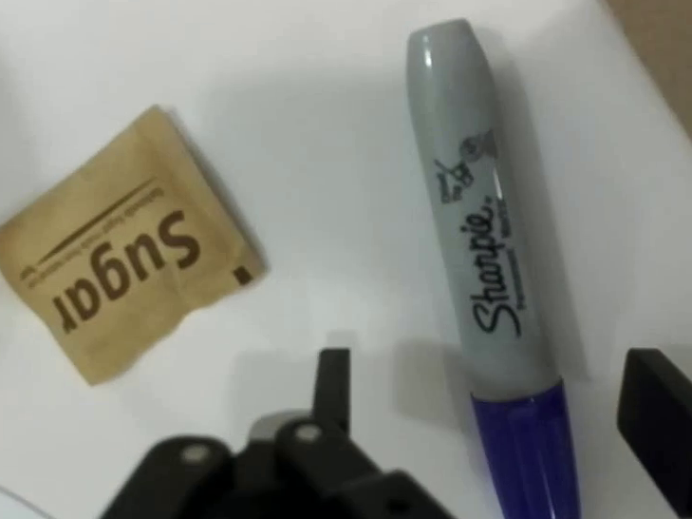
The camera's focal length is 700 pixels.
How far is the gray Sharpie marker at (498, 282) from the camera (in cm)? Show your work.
Real span ≈ 1.9 cm
Edge pixels: (451, 293), (530, 276)
Apparent span = √((530 − 451)² + (293 − 276)²) = 81 px
Distance = focal length × real span / apparent span = 700 × 1.9 / 81 = 16.4 cm
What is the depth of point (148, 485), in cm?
10.6
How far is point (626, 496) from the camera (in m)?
0.190
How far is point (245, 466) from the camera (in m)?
0.121
